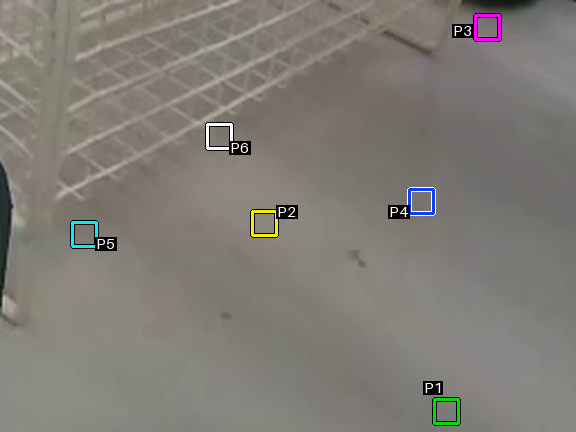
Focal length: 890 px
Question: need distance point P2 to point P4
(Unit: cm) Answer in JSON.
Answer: {"result_cm": 5.7}

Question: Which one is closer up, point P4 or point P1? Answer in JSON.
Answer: {"result": "point P1"}

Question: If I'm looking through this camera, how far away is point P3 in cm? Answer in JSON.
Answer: {"result_cm": 40.9}

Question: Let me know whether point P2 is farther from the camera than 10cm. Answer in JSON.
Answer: {"result": true}

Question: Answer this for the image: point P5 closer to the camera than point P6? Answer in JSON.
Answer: {"result": true}

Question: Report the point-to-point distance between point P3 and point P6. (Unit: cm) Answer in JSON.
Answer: {"result_cm": 17.2}

